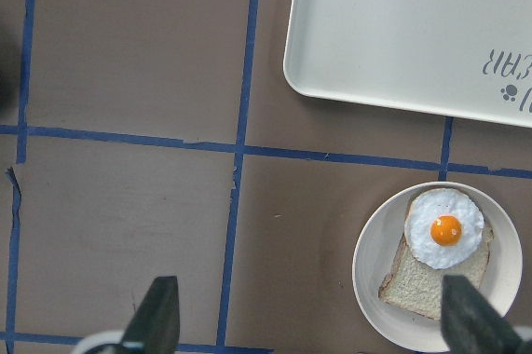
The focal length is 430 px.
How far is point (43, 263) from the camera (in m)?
0.488
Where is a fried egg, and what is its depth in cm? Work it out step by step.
Location: (444, 221)
Opposite edges: (414, 255), (470, 199)
Size in pixels = sqrt((470 - 414)^2 + (255 - 199)^2) = 79 px
Actual size: about 9.0 cm
Distance from the camera = focal length * actual size / size in pixels = 430 * 9.0 / 79 = 49.0 cm
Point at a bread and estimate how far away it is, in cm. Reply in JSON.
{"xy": [412, 288], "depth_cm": 49.7}
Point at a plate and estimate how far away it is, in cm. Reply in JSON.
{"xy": [416, 333], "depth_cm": 50.9}
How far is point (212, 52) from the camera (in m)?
0.483
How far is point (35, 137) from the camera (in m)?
0.478
